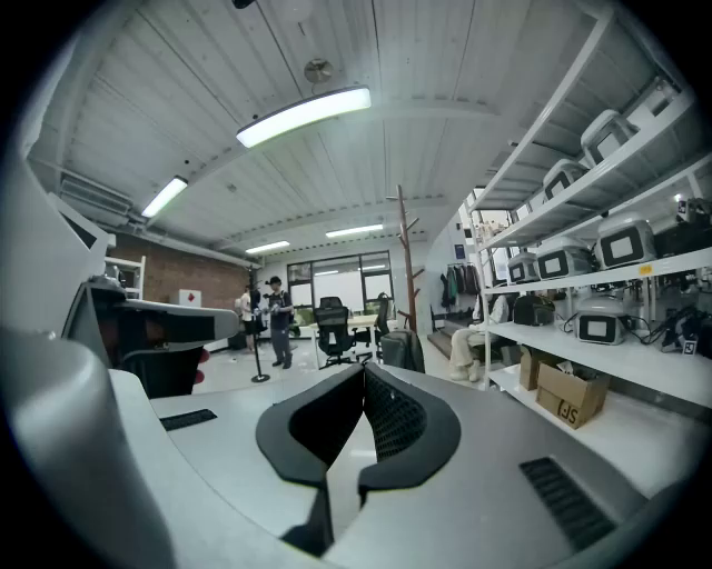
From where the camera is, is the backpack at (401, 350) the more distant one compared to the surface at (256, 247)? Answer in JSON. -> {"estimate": false}
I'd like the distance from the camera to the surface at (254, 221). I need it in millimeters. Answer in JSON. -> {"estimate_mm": 2960}
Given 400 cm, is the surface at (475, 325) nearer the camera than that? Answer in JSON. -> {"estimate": true}
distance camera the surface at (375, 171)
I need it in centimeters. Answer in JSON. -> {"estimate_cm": 212.7}
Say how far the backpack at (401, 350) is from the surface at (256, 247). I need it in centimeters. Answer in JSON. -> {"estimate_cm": 400.7}
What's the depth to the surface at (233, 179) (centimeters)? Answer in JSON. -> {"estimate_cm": 175.3}
